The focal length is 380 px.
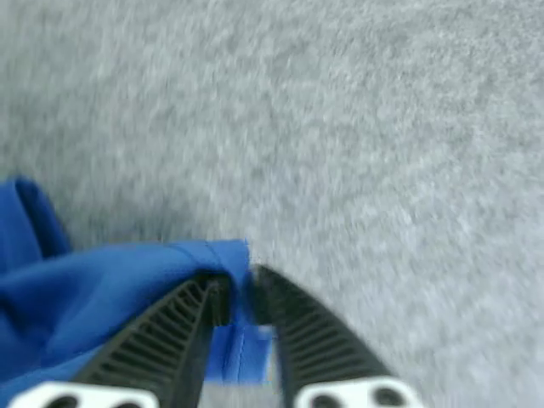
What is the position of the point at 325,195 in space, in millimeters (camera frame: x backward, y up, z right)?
(-173, 2, 27)

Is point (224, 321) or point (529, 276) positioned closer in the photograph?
point (224, 321)

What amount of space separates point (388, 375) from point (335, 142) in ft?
0.375

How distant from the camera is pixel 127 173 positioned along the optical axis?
0.181m

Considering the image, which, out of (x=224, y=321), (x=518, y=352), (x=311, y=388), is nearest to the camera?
(x=311, y=388)

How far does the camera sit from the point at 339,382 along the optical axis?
0.077m

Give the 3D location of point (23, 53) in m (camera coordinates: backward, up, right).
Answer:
(-0.190, 0.072, -0.120)

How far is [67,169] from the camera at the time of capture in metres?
0.183

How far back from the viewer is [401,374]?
0.165 m

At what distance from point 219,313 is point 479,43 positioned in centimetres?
16.4

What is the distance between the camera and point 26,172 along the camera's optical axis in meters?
0.184

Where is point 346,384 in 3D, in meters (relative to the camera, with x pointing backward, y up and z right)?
(-0.077, -0.037, 0.016)

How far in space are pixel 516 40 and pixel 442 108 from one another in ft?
0.153

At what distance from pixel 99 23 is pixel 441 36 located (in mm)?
162

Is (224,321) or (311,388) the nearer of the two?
(311,388)

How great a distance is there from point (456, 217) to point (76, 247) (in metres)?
0.171

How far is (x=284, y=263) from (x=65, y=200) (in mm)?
106

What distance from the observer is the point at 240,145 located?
0.178 m

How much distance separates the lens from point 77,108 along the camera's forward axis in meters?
0.185

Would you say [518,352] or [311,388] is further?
[518,352]

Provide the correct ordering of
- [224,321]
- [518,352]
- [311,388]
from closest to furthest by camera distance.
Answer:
[311,388] < [224,321] < [518,352]

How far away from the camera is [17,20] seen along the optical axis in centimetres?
19.3

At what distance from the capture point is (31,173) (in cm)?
18.3
